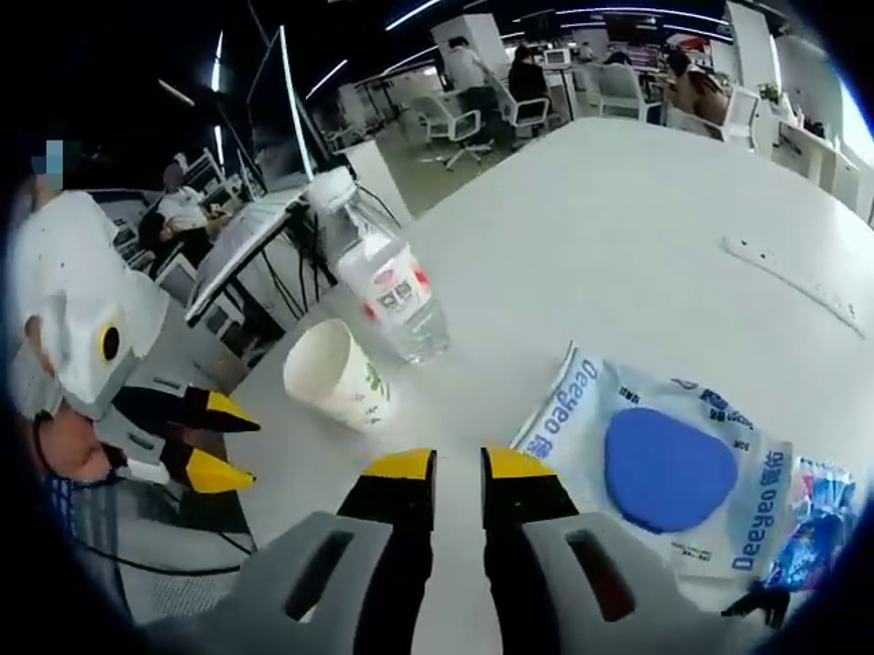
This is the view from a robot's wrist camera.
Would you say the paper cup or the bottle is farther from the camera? The paper cup
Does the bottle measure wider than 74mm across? No
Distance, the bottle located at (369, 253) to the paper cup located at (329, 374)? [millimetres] Roughly 104mm
